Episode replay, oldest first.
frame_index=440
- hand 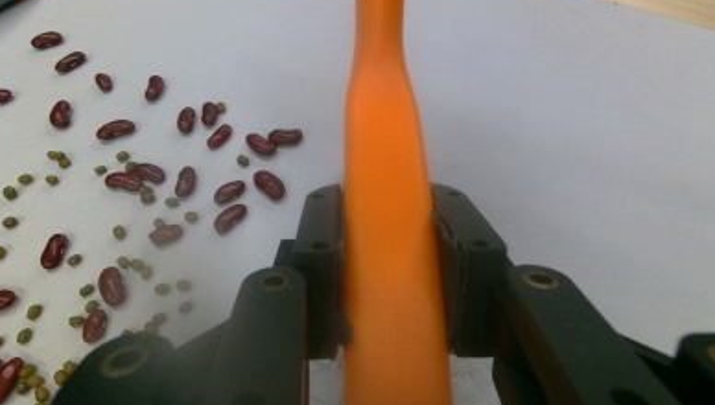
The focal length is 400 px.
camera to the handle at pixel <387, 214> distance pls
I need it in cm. approx. 8.6 cm
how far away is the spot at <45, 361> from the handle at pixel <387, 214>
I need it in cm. approx. 14.2 cm
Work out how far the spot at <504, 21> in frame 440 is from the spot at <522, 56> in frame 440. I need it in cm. approx. 2.9 cm
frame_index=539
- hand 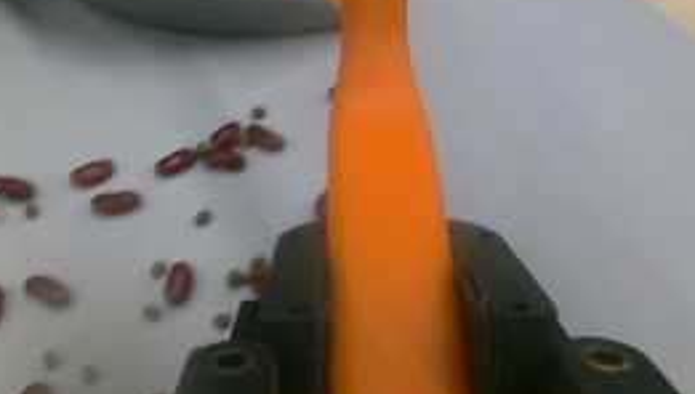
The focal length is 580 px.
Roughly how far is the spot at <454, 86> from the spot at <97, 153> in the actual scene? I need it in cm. approx. 15.2 cm
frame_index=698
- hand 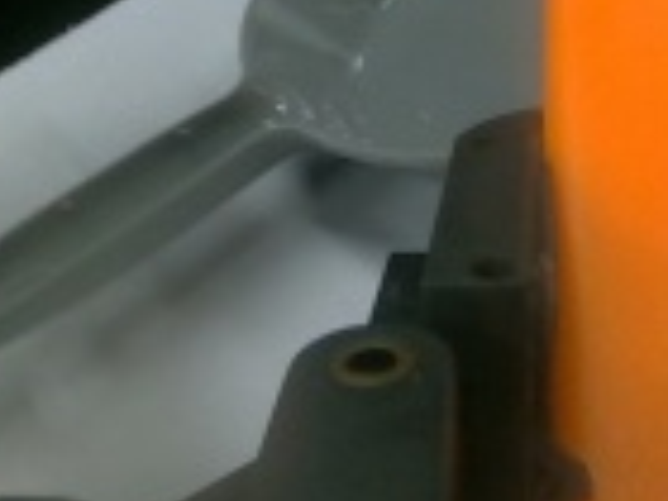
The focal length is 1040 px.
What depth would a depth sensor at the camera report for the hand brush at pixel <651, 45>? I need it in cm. approx. 8.6 cm
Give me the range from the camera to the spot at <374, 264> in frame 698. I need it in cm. approx. 27.0 cm
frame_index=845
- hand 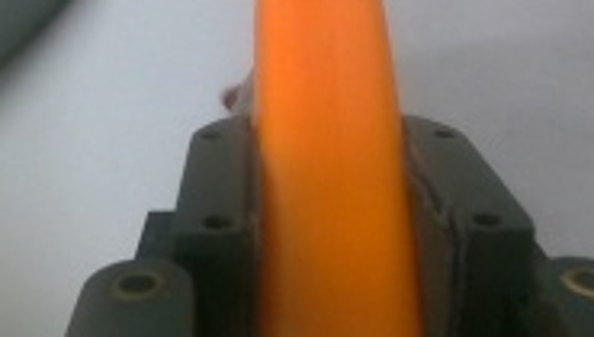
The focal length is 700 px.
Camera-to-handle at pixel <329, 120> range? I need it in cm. approx. 9.1 cm
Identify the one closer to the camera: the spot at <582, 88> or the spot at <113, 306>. the spot at <113, 306>
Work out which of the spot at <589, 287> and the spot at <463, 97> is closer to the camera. the spot at <589, 287>
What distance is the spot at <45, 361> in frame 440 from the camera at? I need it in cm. approx. 14.1 cm
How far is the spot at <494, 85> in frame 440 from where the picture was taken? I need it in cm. approx. 21.1 cm
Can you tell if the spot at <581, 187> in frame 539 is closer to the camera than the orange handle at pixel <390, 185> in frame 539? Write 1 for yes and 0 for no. 0
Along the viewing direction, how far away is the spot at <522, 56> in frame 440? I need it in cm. approx. 22.2 cm
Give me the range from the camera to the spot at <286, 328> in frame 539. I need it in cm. approx. 7.4 cm
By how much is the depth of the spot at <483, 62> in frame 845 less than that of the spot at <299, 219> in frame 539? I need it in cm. 3.3 cm
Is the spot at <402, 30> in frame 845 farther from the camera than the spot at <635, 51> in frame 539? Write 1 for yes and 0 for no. 0
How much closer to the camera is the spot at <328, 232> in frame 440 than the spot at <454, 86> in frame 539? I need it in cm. 17.9 cm
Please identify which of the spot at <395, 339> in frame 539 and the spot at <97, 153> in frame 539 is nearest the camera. the spot at <395, 339> in frame 539
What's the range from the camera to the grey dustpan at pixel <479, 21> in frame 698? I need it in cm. approx. 31.5 cm
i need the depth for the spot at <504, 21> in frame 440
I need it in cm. approx. 23.6 cm
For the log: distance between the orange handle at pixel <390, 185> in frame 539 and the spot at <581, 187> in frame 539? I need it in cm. approx. 16.5 cm
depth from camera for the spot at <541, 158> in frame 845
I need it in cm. approx. 15.4 cm
